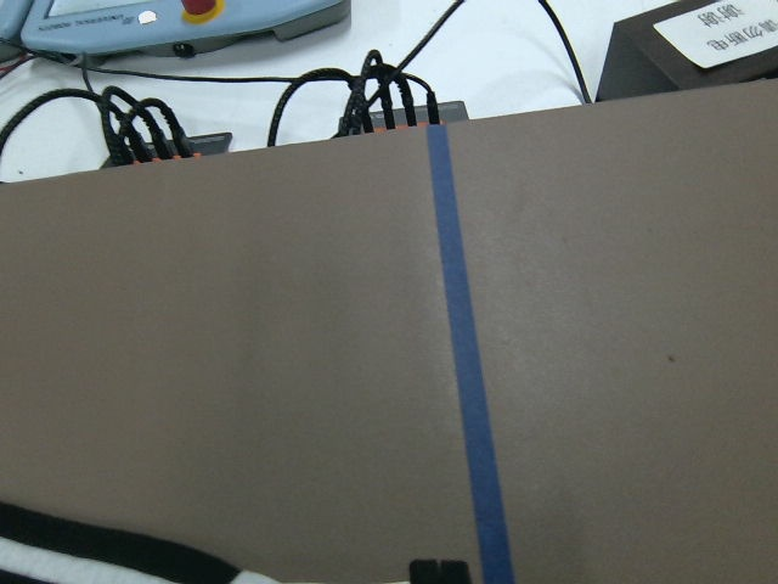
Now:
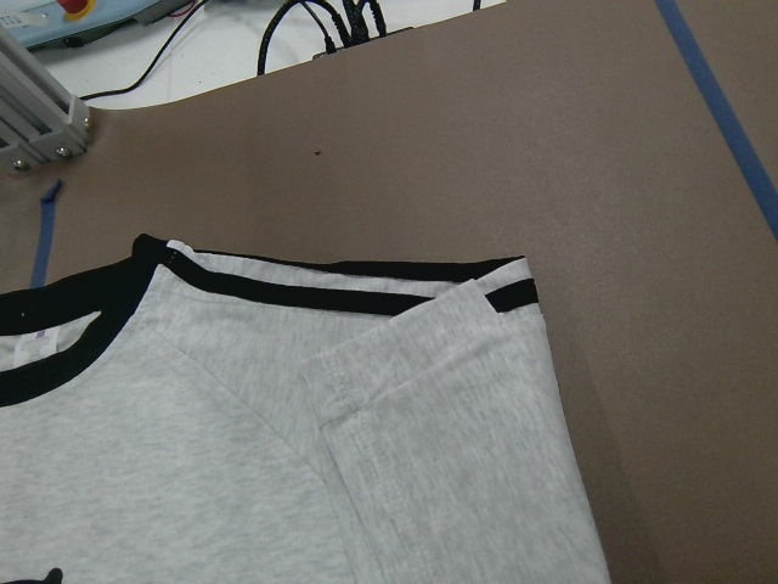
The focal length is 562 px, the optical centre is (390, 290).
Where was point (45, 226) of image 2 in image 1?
out of view
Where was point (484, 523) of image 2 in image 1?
out of view
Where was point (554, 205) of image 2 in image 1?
[237, 445]
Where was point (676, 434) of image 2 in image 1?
out of view
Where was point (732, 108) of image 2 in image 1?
[485, 342]
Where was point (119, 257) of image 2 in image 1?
out of view
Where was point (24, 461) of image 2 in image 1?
out of view
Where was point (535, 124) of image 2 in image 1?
[254, 319]
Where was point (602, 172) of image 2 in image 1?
[308, 406]
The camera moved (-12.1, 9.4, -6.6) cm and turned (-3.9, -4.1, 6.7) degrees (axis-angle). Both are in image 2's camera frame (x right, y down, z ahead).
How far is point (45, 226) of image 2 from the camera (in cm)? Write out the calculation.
Match in image 1: out of view, so can't triangulate
Depth by eye ~ 36.1 cm
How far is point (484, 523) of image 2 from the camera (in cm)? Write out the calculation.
Match in image 1: out of view, so can't triangulate
Depth by eye ~ 23.2 cm
